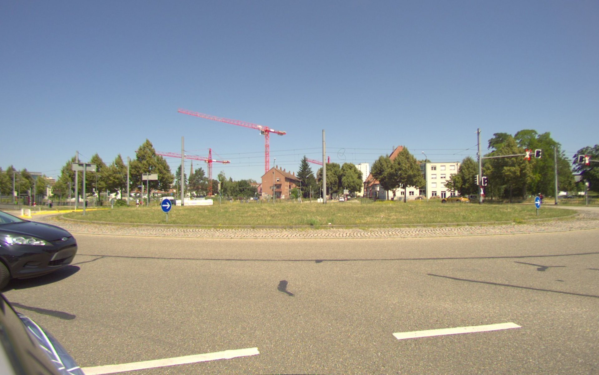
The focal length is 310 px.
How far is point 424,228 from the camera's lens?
11455mm

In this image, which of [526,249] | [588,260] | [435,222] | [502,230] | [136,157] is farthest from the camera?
[136,157]

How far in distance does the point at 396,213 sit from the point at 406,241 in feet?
28.9

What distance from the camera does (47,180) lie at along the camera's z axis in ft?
237

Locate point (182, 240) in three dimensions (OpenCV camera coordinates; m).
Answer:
(-3.59, 1.68, 9.97)

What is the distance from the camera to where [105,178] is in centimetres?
7659

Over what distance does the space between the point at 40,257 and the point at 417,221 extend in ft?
38.5

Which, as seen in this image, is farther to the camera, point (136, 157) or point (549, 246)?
point (136, 157)

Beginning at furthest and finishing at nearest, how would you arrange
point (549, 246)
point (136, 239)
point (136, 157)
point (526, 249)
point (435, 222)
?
1. point (136, 157)
2. point (435, 222)
3. point (136, 239)
4. point (549, 246)
5. point (526, 249)

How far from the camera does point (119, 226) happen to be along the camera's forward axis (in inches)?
541

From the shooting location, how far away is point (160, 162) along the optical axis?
239ft

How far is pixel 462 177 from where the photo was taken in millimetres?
67584

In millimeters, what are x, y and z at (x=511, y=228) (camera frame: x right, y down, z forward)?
(7778, 1482, 11165)

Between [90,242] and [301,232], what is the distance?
6.71m

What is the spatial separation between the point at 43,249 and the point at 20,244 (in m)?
0.48

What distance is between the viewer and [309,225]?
11.8 meters

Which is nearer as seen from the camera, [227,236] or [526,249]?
[526,249]

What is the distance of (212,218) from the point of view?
1519 cm

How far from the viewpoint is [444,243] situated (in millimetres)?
8605

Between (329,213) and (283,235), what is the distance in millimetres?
7679

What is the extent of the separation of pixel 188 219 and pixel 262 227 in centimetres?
519

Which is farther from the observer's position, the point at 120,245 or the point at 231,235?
the point at 231,235

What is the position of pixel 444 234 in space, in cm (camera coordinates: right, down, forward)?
(482, 149, 1002)
